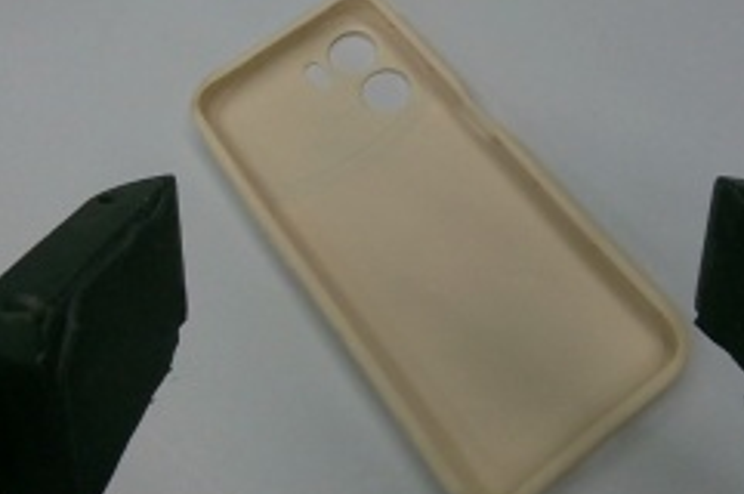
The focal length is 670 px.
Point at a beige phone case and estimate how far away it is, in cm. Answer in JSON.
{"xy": [507, 328], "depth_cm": 19.8}
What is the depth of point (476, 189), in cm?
21.9
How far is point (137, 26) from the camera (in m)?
0.26
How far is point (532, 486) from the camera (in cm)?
17.6
